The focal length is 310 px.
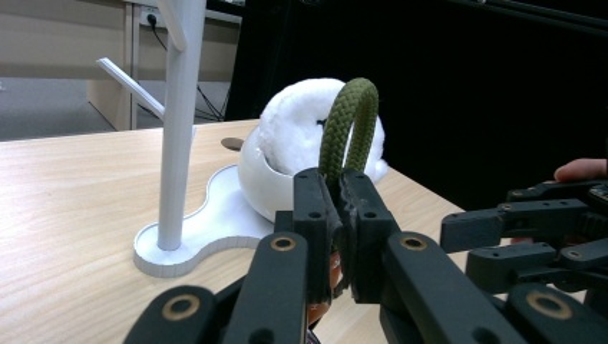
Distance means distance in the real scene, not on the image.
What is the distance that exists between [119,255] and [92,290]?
37 millimetres

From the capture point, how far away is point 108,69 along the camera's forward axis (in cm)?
19.5

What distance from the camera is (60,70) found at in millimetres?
1202

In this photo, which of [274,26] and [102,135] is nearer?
[102,135]

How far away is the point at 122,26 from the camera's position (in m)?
1.292

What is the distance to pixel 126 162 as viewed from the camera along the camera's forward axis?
38.0cm

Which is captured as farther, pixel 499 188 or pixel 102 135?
pixel 499 188

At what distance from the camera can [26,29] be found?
1074 mm

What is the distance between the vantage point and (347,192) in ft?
0.311

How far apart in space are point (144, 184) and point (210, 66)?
149.0cm

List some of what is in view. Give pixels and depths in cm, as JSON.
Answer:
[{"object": "white bowl", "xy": [261, 184], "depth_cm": 29.4}]

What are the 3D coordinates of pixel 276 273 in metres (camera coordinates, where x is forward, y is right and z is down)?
(0.061, -0.005, 0.020)

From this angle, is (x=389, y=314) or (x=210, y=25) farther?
(x=210, y=25)

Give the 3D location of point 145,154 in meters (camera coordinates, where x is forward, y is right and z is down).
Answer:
(0.407, -0.208, -0.024)

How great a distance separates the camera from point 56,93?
1777 mm

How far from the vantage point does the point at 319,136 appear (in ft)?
1.040

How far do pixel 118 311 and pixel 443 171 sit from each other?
1154 mm

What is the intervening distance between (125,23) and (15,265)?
4.479ft
